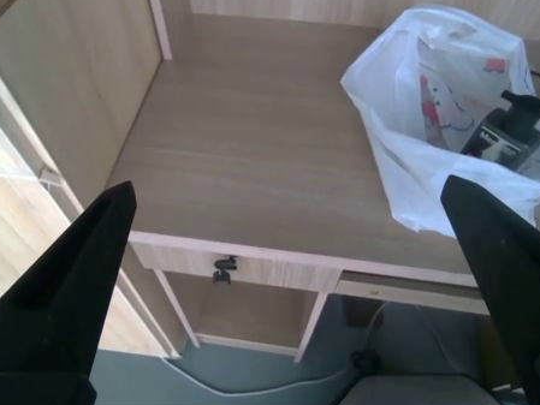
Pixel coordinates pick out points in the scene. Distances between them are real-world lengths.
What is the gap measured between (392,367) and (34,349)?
1111mm

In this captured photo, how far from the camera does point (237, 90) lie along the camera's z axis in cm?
61.1

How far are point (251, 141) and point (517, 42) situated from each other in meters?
0.375

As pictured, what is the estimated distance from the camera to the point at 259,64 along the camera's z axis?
2.133ft

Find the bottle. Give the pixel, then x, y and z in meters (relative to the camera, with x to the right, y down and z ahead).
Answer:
[499, 127], at (0.248, -0.081, 0.451)

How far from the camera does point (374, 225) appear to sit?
0.485m

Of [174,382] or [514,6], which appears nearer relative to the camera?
[514,6]

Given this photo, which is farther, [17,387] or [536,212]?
[536,212]

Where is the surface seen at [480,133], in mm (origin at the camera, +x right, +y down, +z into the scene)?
(236, -77, 468)

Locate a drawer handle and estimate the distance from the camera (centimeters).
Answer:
(221, 269), 50.5 centimeters

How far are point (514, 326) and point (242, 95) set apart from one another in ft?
1.809

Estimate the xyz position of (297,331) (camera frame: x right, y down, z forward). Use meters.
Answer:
(0.065, 0.314, 0.980)

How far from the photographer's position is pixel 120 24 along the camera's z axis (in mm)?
490

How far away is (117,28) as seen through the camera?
1.573 feet

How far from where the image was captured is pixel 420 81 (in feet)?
1.917

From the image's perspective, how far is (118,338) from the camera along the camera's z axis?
2.806 ft

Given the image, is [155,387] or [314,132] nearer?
[314,132]

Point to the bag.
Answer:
(431, 166)

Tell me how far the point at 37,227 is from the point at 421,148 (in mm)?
442

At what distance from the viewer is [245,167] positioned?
526mm
